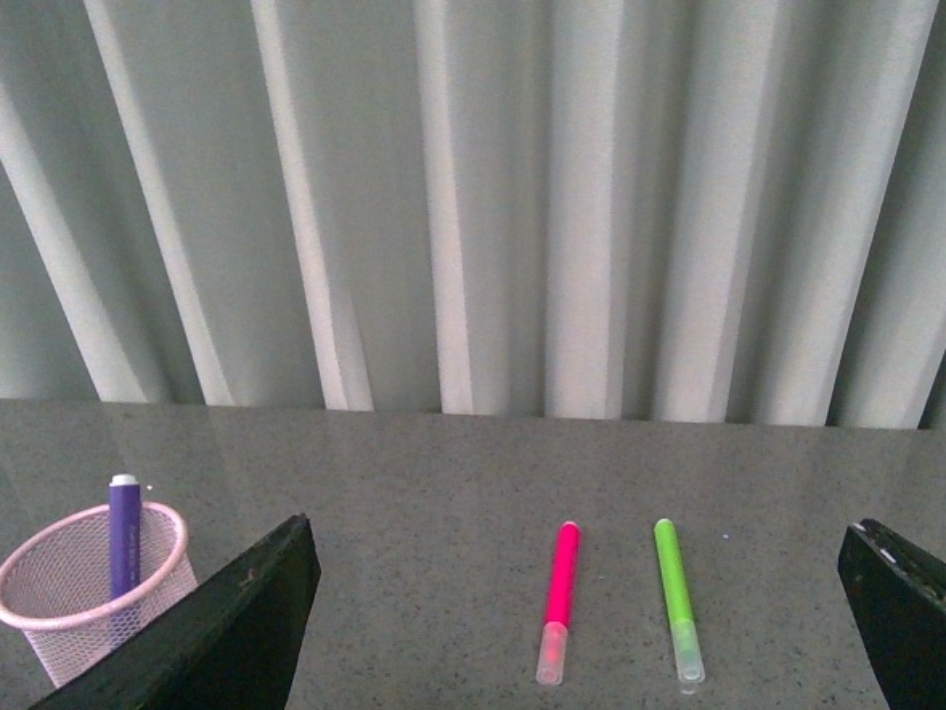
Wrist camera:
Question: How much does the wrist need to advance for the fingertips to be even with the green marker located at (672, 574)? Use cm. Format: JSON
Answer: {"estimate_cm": 24.5}

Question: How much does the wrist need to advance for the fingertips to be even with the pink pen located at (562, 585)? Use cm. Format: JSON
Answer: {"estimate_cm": 23.4}

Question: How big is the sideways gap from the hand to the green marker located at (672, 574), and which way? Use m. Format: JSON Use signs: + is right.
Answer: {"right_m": 0.100}

